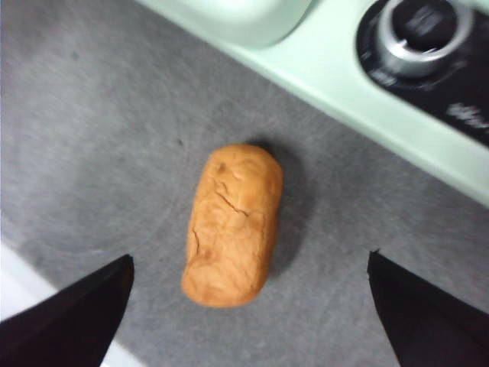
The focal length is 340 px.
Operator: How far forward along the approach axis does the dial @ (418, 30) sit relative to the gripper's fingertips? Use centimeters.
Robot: 4.5cm.
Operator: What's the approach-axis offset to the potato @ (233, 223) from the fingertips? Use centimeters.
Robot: 5.3cm.
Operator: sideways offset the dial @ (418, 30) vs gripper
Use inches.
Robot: Right 2.6in.
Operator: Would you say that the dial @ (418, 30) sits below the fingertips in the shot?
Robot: No.
